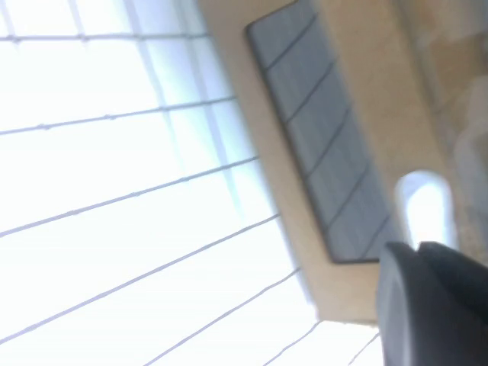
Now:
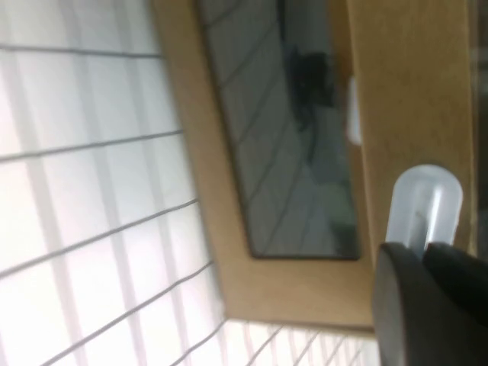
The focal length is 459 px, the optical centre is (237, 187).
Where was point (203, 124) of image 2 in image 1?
[275, 148]
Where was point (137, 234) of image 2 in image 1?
[226, 249]
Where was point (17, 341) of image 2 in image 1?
[136, 337]
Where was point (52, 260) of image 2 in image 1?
[157, 274]
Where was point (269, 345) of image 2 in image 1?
[373, 345]
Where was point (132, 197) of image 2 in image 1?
[218, 218]
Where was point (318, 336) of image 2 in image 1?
hidden
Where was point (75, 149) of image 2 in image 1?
[166, 185]
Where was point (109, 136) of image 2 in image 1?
[194, 171]
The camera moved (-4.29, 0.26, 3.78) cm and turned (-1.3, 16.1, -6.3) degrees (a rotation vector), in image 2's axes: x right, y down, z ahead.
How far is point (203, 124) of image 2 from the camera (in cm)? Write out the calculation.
In image 1: (275, 148)
Lens distortion: small
With the camera's turn undone = (275, 148) rotated by (1.3, -16.1, 6.3) degrees = (150, 134)
Disparity in x = 150 - 203 = -53 px
Pixels from centre = 150 - 237 = -87 px
Depth = (focal length × move right - pixels from centre × move ahead) / disparity = (459 × (-4.29) - (-87) × 3.78) / (-53) = (-1969.11 - (-328.86)) / (-53) = -1640.25 / (-53) = 30.9 cm
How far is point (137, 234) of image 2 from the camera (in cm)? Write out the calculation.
In image 1: (226, 249)
Lens distortion: small
With the camera's turn undone = (226, 249) rotated by (1.3, -16.1, 6.3) degrees = (86, 232)
Disparity in x = 86 - 137 = -51 px
Pixels from centre = 86 - 237 = -151 px
Depth = (focal length × move right - pixels from centre × move ahead) / disparity = (459 × (-4.29) - (-151) × 3.78) / (-51) = (-1969.11 - (-570.78)) / (-51) = -1398.33 / (-51) = 27.4 cm
